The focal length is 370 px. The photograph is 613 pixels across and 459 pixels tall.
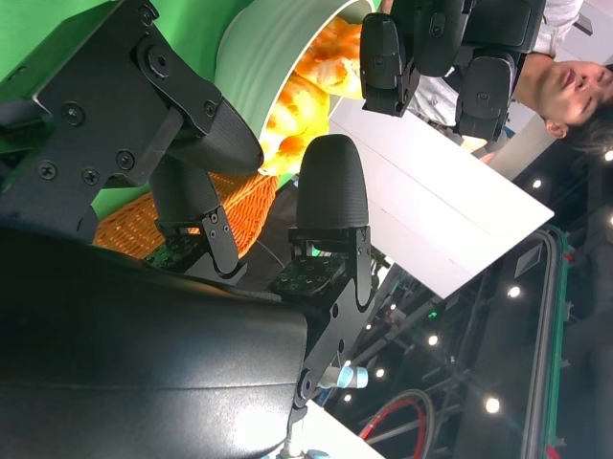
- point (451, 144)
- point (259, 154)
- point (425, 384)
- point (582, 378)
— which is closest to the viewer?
point (259, 154)

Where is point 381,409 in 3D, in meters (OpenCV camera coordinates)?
(0.963, 2.472, 5.042)

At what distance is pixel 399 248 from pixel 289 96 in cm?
267.7

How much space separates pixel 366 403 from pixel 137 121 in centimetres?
591.0

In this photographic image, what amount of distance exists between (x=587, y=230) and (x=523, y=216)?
2.402 meters

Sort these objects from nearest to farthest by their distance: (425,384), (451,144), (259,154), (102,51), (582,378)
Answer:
1. (102,51)
2. (259,154)
3. (451,144)
4. (582,378)
5. (425,384)

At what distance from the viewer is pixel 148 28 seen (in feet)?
0.239

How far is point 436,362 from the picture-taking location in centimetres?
511.4

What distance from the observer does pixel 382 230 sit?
291.1 cm

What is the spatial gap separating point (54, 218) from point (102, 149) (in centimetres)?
1.4

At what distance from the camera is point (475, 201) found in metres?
2.467

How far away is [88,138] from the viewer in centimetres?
6.2

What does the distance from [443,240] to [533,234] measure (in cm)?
259.6

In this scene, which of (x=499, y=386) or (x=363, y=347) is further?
(x=363, y=347)

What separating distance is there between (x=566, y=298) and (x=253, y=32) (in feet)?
13.790

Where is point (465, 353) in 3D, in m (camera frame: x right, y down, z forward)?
(1.869, 1.516, 4.490)

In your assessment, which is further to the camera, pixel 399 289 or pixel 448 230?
pixel 399 289

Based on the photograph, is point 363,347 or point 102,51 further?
point 363,347

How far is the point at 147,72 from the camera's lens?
0.071m

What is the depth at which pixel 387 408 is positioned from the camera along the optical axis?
4.982 metres

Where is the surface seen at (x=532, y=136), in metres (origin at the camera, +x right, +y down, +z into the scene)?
(2.859, -1.199, 4.769)

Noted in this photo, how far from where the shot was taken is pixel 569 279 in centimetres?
378.5

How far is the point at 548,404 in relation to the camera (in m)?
2.796
